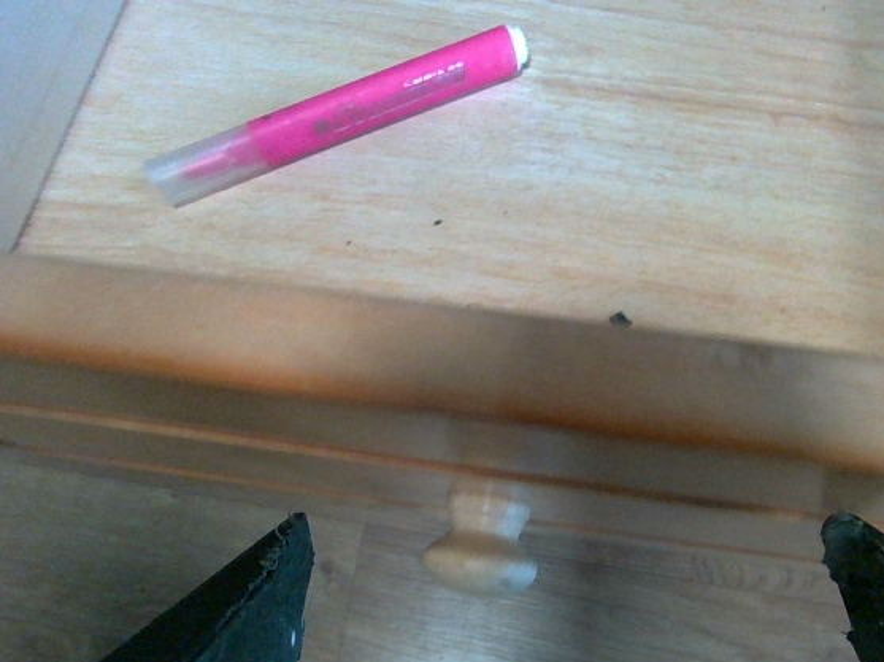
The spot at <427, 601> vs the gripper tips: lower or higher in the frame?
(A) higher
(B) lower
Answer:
B
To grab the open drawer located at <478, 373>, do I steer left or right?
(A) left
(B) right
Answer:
A
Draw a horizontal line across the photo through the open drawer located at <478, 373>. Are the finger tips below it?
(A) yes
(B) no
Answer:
A
